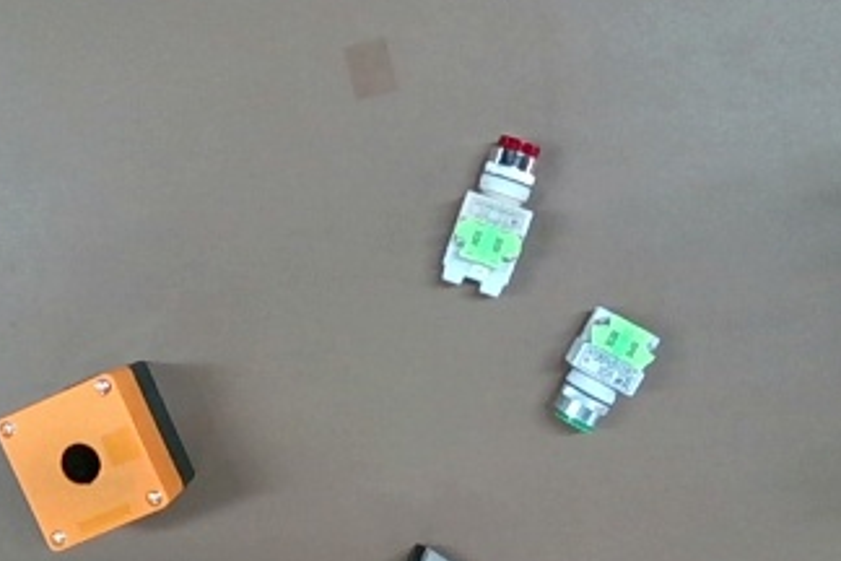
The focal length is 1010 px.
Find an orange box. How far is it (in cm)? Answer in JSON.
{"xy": [99, 458], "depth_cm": 53.1}
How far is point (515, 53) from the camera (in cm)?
54.6
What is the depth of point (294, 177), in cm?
56.4
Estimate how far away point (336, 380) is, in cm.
57.4
